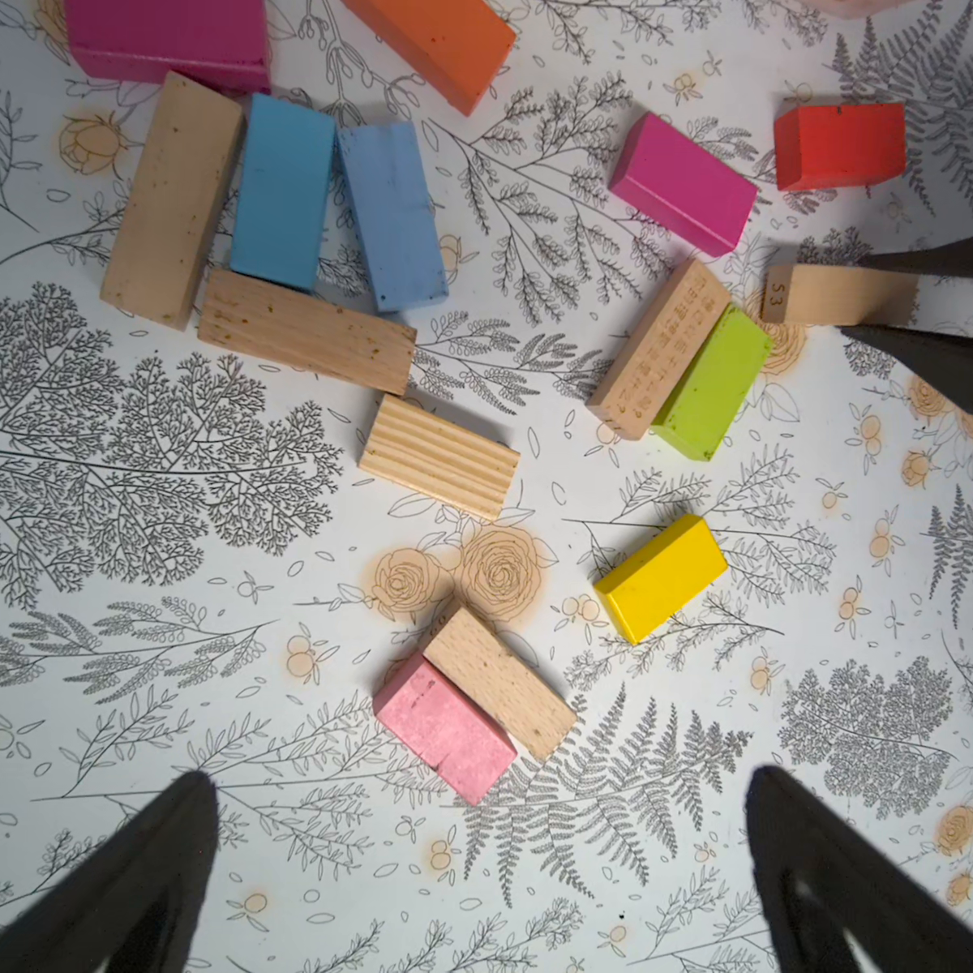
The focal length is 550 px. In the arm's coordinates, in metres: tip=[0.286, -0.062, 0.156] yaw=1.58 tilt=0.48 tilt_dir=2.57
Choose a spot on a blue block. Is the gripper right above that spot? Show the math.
Blue block: pixel (382, 160)
Where the gripper would land: (382, 587)
Error right in the image ≈ 0.000 m
Error up in the image ≈ 0.154 m
Image right, in the arm's axes = (cos(yaw), sin(yaw)) = (cos(1.58), sin(1.58)) = (-0.009, 1.000)
Image up, in the arm's axes = (-sin(yaw), cos(yaw)) = (-1.000, -0.009)
Move = error right × image right + error up × image up = 0.000 × (-0.009, 1.000) + 0.154 × (-1.000, -0.009) = (-0.154, -0.001) m
Target = tip + move = (0.286, -0.062) + (-0.154, -0.001) = (0.132, -0.063) m
Distance to move = √((-0.154)² + (-0.001)²) = 0.154 m
Lined up (within 0.02 m)? 0.154 ≥ 0.02, so no
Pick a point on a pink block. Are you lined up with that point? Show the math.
Pink block: pixel (674, 180)
Where the gripper would land: (382, 587)
Error right in the image ≈ 0.120 m
Error up in the image ≈ 0.159 m
Image right, in the arm's axes = (cos(yaw), sin(yaw)) = (cos(1.58), sin(1.58)) = (-0.009, 1.000)
Image up, in the arm's axes = (-sin(yaw), cos(yaw)) = (-1.000, -0.009)
Move = error right × image right + error up × image up = 0.120 × (-0.009, 1.000) + 0.159 × (-1.000, -0.009) = (-0.160, 0.119) m
Target = tip + move = (0.286, -0.062) + (-0.160, 0.119) = (0.126, 0.057) m
Distance to move = √((-0.160)² + 0.119²) = 0.199 m
Lined up (within 0.02 m)? 0.199 ≥ 0.02, so no
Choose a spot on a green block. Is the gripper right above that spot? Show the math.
Green block: pixel (701, 407)
Where the gripper would land: (382, 587)
Error right in the image ≈ 0.139 m
Error up in the image ≈ 0.072 m
Image right, in the arm's axes = (cos(yaw), sin(yaw)) = (cos(1.58), sin(1.58)) = (-0.009, 1.000)
Image up, in the arm's axes = (-sin(yaw), cos(yaw)) = (-1.000, -0.009)
Move = error right × image right + error up × image up = 0.139 × (-0.009, 1.000) + 0.072 × (-1.000, -0.009) = (-0.073, 0.138) m
Target = tip + move = (0.286, -0.062) + (-0.073, 0.138) = (0.213, 0.076) m
Distance to move = √((-0.073)² + 0.138²) = 0.156 m
Lined up (within 0.02 m)? 0.156 ≥ 0.02, so no
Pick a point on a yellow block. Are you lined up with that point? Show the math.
Yellow block: pixel (653, 585)
Where the gripper would land: (382, 587)
Error right in the image ≈ 0.119 m
Error up in the image ≈ -0.003 m
Image right, in the arm's axes = (cos(yaw), sin(yaw)) = (cos(1.58), sin(1.58)) = (-0.009, 1.000)
Image up, in the arm's axes = (-sin(yaw), cos(yaw)) = (-1.000, -0.009)
Move = error right × image right + error up × image up = 0.119 × (-0.009, 1.000) + (-0.003) × (-1.000, -0.009) = (0.002, 0.119) m
Target = tip + move = (0.286, -0.062) + (0.002, 0.119) = (0.288, 0.057) m
Distance to move = √(0.002² + 0.119²) = 0.119 m
Lined up (within 0.02 m)? 0.119 ≥ 0.02, so no
